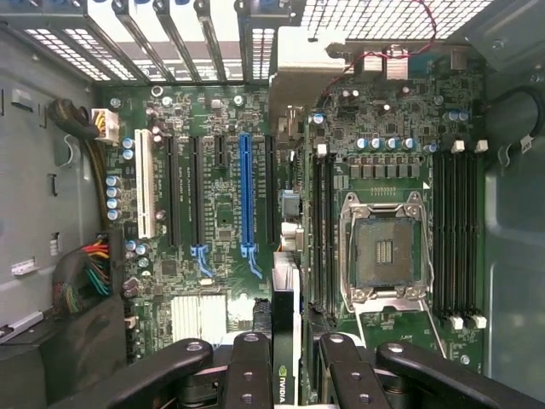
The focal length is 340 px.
depth of the gpu at (285, 342) (inches) = 5.0
depth of the motherboard at (217, 212) (inches) = 11.0
depth of the point at (192, 97) (inches) = 10.9
depth of the point at (158, 237) (inches) = 10.9
depth of the point at (337, 255) (inches) = 11.2
depth of the point at (356, 227) (inches) = 11.2
the point at (327, 228) camera distance (inches) = 11.1
